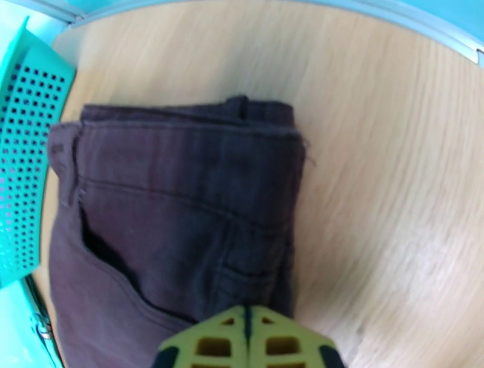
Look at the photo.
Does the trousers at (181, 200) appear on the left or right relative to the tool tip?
In the photo, the trousers at (181, 200) is found to the left of the gripper.
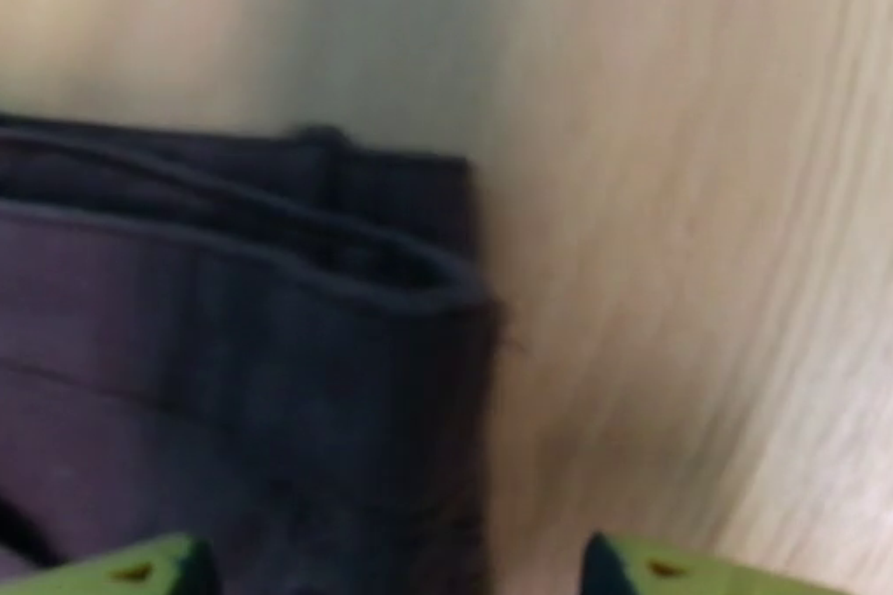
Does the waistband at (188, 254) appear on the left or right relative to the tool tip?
In the photo, the waistband at (188, 254) is found to the left of the gripper.
